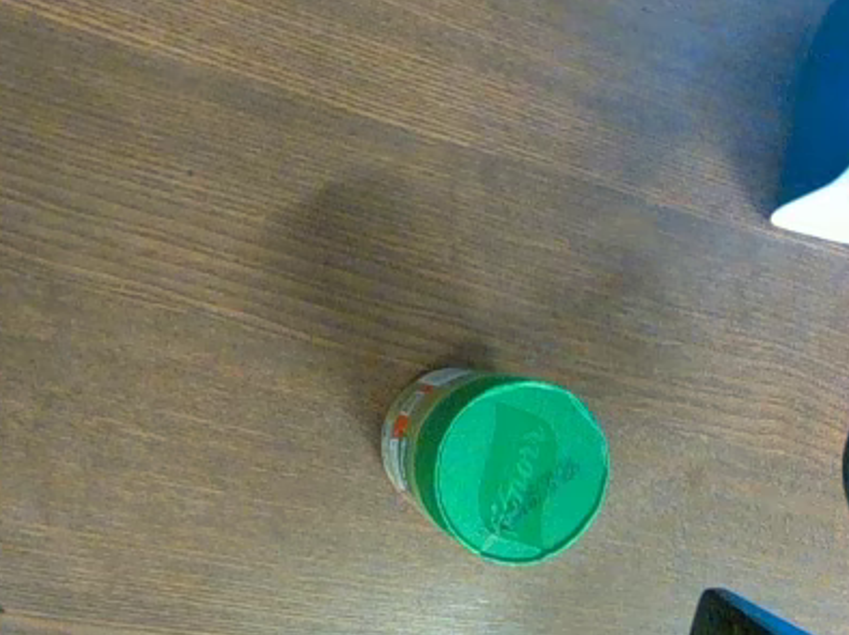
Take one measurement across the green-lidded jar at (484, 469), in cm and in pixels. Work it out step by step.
Actual size ≈ 6.6 cm
Edges: (432, 522), (566, 388)
Size in the image = √((566 - 432)² + (522 - 388)²) = 190 px
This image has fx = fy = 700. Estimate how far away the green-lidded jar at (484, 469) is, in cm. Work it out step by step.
Distance from the camera = focal length · actual size / size in the image = 700 · 6.6 / 190 = 24.3 cm
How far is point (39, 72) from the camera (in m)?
0.285
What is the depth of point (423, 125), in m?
0.315
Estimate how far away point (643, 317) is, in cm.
34.0
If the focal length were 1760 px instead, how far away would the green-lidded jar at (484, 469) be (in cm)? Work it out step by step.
Distance from the camera = focal length · actual size / size in the image = 1760 · 6.6 / 190 = 61.1 cm
